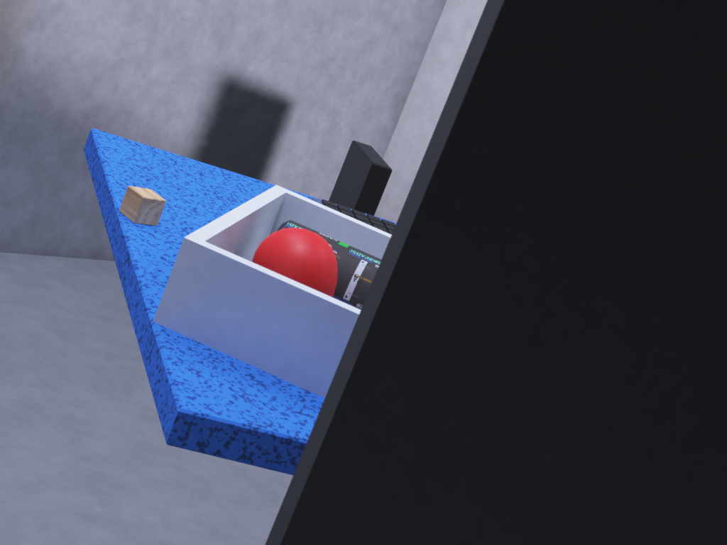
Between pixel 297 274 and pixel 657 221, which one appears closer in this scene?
pixel 657 221

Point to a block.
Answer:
(142,206)

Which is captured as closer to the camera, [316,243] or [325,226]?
[316,243]

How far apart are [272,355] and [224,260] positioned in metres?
0.084

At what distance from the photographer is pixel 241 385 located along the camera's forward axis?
1.177 m

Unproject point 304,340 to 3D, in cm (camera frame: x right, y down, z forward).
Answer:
(-4.6, 5.4, 121.4)

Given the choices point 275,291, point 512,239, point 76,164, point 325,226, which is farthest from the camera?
point 76,164

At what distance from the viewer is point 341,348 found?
1.210m

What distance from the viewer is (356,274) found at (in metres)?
1.353

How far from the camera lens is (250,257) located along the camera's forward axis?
1458 millimetres

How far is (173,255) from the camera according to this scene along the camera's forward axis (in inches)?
56.04

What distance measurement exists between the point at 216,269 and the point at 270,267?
6.6cm

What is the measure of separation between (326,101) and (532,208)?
3.810 m

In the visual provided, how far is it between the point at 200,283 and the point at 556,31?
1.803ft

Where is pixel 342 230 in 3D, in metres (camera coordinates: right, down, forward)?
(-0.020, -0.041, 1.488)

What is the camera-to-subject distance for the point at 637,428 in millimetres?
828

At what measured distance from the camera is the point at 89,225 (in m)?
4.130

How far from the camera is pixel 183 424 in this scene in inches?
43.05
